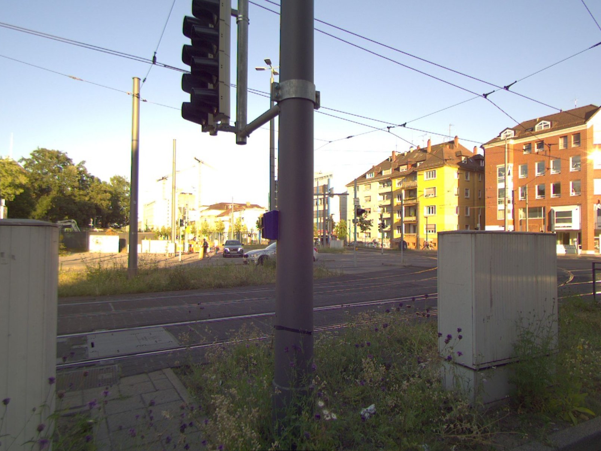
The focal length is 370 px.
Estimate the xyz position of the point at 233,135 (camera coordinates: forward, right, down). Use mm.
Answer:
(3558, -646, -833)

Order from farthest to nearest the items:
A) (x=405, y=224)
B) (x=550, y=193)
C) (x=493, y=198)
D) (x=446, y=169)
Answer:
(x=405, y=224), (x=446, y=169), (x=493, y=198), (x=550, y=193)

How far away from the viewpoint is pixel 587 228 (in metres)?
50.8

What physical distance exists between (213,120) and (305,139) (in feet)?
4.19

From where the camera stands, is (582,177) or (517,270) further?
(582,177)

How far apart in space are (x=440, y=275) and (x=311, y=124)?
5.70ft

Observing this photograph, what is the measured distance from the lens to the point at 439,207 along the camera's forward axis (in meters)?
68.1

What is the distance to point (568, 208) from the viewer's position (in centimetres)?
5197

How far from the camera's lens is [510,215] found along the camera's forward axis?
58.9m

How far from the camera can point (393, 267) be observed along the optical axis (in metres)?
17.2

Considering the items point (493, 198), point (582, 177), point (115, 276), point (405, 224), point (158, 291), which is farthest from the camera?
point (405, 224)

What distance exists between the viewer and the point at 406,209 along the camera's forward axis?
256 feet

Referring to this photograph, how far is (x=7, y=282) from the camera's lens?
34.2ft

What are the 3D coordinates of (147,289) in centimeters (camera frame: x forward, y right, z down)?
(954, -400, 162)

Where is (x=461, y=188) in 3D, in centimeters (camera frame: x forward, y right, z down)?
(7090, 3042, -678)

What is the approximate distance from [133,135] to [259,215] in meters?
11.0

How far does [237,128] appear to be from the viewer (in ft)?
11.5

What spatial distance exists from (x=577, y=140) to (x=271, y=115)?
62960mm

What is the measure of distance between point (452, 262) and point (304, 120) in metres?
1.72

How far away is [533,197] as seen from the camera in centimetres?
5624

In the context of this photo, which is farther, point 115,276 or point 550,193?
point 550,193

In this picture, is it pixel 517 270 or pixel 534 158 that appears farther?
pixel 534 158

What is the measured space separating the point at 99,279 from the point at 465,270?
10.6 m
